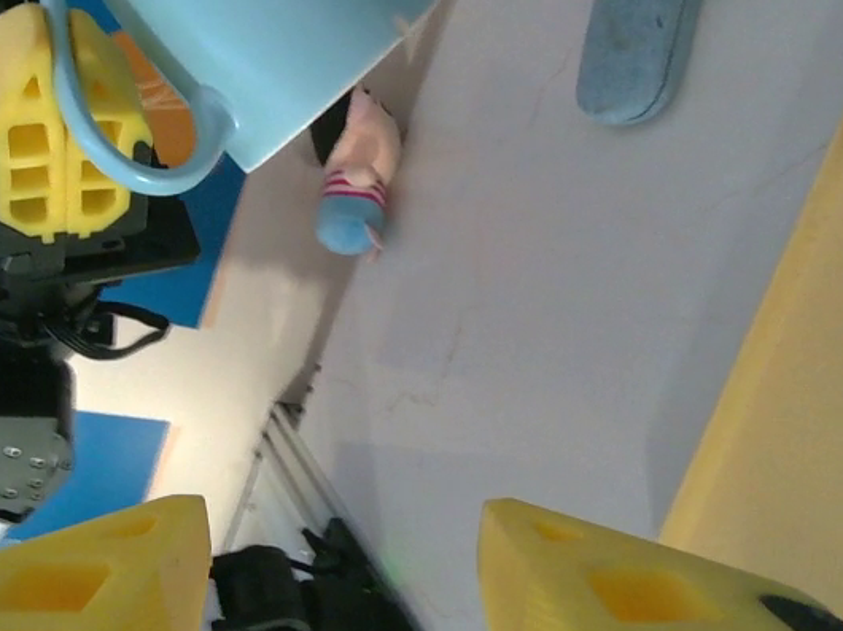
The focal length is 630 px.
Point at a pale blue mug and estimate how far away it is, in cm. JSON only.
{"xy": [263, 16], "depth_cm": 15.8}
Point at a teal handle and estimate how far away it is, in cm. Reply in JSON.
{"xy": [213, 120], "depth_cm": 17.3}
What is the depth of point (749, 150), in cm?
34.4
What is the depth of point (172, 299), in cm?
70.4
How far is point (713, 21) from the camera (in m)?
0.38
